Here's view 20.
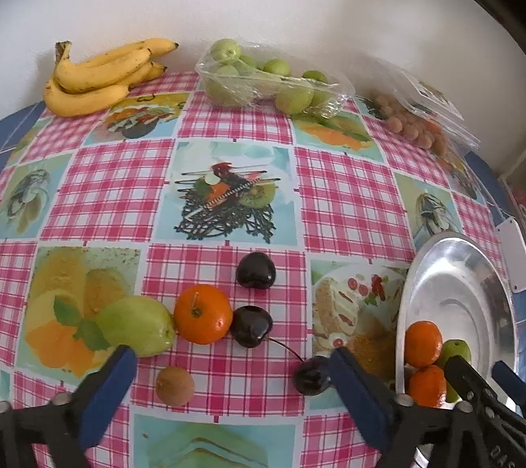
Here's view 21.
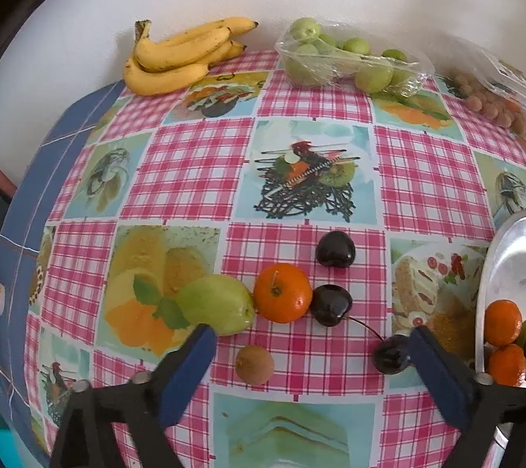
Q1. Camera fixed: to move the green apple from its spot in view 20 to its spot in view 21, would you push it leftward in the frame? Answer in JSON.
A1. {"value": "no"}

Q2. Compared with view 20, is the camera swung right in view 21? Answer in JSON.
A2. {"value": "no"}

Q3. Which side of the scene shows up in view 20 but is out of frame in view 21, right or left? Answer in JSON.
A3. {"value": "right"}

